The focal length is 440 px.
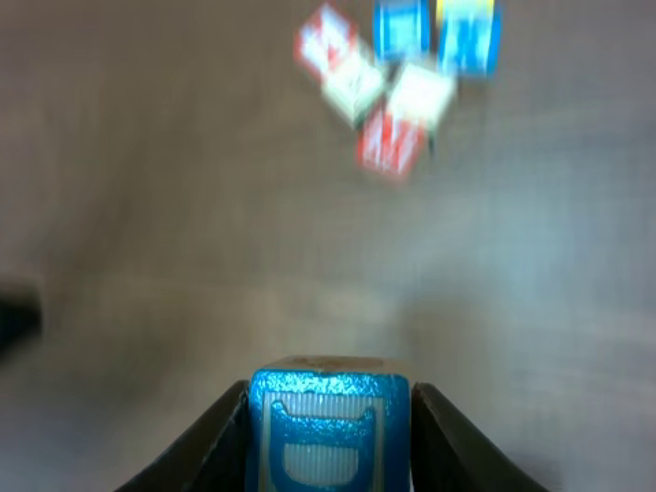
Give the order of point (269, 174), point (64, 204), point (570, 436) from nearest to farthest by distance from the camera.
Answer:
point (570, 436)
point (269, 174)
point (64, 204)

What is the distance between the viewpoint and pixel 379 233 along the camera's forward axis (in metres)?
0.259

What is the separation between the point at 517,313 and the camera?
23.2 cm

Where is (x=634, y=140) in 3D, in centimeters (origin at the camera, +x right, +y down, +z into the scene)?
(16.0, -5.5, 22.8)

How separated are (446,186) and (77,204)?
263mm

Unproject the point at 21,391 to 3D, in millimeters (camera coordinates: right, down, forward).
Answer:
(-220, 104, 317)

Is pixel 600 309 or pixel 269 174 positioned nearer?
pixel 600 309

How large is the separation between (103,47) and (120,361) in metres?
0.238

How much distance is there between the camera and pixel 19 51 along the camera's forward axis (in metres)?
0.367

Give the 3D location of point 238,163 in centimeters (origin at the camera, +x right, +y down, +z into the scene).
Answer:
(-5.9, -5.4, 29.2)

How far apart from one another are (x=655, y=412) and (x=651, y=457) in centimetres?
2.1

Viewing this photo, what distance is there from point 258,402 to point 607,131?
0.778ft

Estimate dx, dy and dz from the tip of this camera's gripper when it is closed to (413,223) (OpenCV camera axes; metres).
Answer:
(0.048, -0.047, 0.159)

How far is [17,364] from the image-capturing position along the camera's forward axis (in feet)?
1.054

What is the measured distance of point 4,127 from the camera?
0.359 m

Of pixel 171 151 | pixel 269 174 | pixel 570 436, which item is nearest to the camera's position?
pixel 570 436

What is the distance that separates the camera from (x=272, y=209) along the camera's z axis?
0.280 meters

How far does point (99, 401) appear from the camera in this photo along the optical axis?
0.297 m

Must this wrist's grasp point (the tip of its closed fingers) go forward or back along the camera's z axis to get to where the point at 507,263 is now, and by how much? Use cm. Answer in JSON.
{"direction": "forward", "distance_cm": 14.2}

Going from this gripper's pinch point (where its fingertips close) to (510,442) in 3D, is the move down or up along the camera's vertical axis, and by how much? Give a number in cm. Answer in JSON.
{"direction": "down", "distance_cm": 6.6}

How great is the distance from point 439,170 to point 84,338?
263mm

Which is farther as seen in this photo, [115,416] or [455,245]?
[115,416]

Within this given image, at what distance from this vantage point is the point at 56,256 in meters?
0.325

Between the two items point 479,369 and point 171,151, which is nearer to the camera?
point 479,369

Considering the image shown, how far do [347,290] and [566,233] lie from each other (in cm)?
12.2

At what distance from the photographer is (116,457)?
0.945ft

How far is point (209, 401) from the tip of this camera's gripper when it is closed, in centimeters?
20.4
